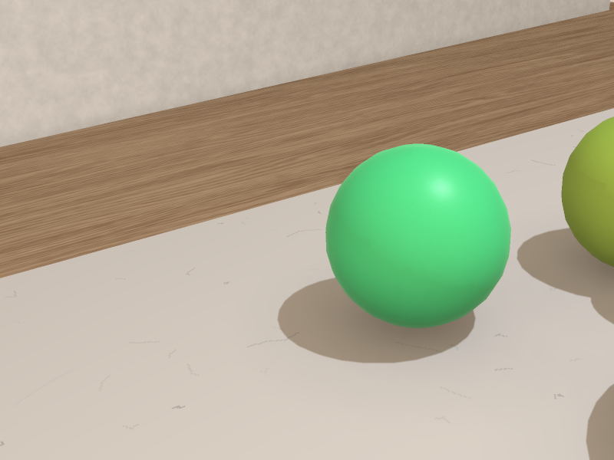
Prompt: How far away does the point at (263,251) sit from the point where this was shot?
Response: 31.6 cm

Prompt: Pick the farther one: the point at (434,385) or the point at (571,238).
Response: the point at (571,238)

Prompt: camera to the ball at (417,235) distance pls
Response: 22.5 cm

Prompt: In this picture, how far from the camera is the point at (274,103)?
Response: 345.1 cm

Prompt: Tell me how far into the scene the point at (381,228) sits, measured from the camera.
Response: 22.8 cm

